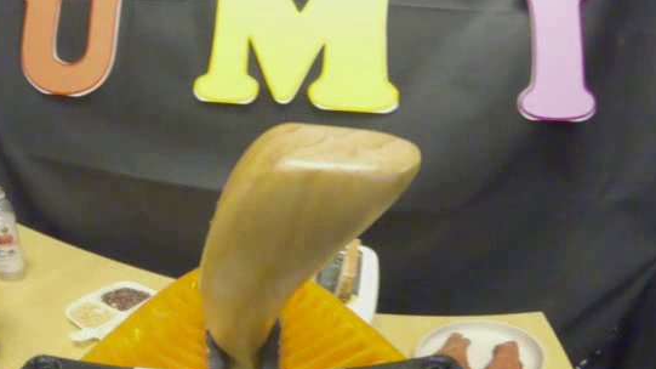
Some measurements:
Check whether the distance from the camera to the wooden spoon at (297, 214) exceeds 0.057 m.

Yes

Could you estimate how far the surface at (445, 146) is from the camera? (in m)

0.656 m

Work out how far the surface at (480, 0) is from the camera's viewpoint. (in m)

0.600 m

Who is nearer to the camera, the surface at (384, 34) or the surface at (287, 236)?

The surface at (287, 236)

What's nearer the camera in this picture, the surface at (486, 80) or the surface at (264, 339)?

The surface at (264, 339)

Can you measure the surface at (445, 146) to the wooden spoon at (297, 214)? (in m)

0.615 m

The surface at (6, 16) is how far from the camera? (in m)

0.630 m

